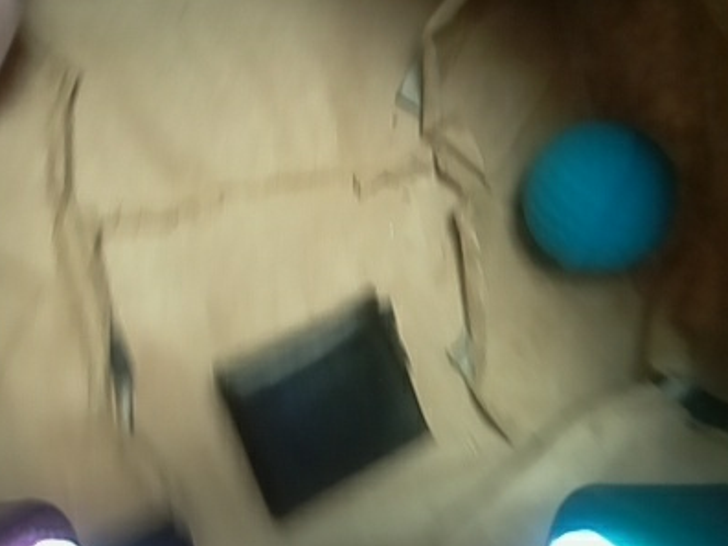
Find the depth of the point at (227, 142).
~17.0 cm.

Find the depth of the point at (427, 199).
~18.4 cm.

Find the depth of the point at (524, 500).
~18.3 cm.

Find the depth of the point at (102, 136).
~16.1 cm.

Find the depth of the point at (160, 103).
~16.6 cm.

